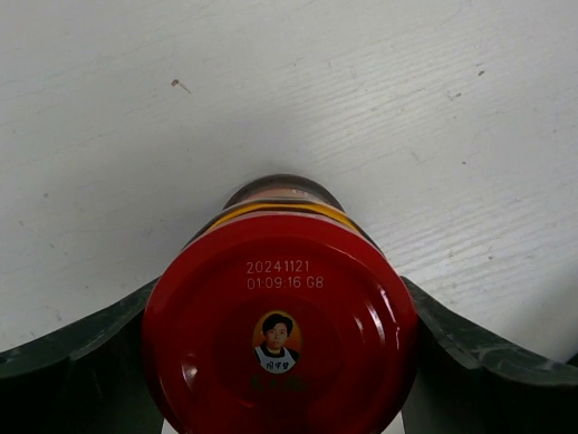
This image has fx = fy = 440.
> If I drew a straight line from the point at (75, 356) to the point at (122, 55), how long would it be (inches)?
7.0in or so.
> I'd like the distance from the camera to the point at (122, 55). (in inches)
About 8.6in from the camera.
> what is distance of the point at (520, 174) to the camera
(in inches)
Around 9.0in.
